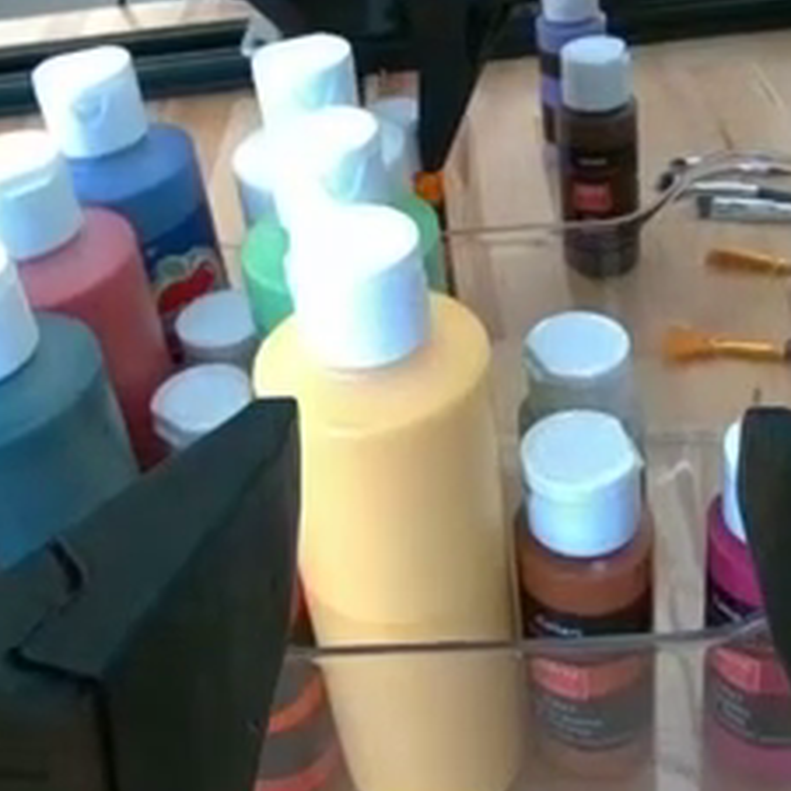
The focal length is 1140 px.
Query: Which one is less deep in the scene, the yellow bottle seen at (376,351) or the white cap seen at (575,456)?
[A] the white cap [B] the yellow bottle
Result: [B]
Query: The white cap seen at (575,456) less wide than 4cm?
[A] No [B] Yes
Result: [B]
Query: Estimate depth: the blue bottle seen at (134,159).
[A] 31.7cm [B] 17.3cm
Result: [A]
